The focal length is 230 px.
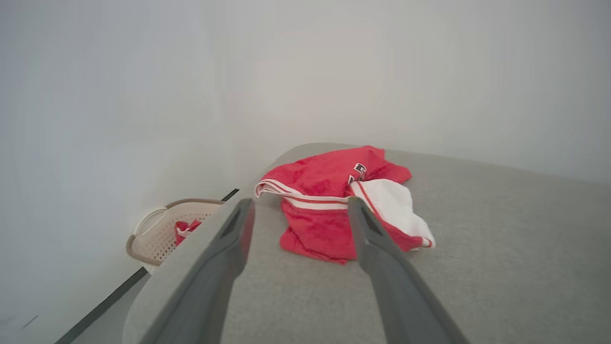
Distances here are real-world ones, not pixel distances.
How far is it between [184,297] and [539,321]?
29.0cm

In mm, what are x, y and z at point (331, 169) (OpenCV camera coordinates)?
(36, 6, 299)

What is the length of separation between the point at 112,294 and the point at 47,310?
14.5 cm

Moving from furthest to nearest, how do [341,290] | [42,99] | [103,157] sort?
[103,157], [42,99], [341,290]

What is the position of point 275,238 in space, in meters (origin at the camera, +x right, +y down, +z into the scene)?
(-0.036, 0.095, 0.305)

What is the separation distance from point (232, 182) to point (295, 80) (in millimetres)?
541

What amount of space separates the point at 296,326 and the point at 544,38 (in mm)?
669

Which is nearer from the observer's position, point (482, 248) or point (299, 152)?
point (482, 248)

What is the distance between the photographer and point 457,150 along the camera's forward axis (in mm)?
589

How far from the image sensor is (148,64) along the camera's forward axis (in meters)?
0.593

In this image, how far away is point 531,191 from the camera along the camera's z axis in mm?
328

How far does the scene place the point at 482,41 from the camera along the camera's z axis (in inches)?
18.73

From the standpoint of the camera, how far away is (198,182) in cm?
84.4

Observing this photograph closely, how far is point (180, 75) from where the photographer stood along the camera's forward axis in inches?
27.01

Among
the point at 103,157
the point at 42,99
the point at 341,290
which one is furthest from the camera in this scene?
the point at 103,157

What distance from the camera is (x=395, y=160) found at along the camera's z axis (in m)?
0.441

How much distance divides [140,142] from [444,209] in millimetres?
705

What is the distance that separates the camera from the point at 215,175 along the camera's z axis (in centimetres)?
91.6

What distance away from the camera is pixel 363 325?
0.211 meters

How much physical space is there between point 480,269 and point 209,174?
84.5 centimetres

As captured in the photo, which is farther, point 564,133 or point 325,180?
point 564,133

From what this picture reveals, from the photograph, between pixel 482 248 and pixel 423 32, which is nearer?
pixel 482 248

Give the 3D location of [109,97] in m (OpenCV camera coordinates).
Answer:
(-0.448, -0.157, 0.528)
